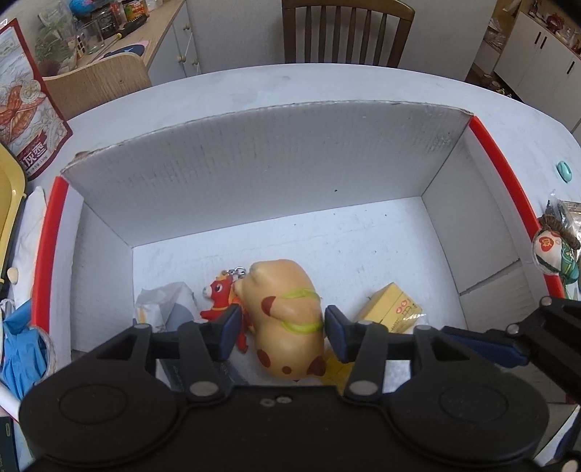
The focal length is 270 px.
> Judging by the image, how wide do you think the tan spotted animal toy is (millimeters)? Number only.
41
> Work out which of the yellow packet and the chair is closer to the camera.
yellow packet
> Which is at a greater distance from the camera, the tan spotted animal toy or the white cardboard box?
white cardboard box
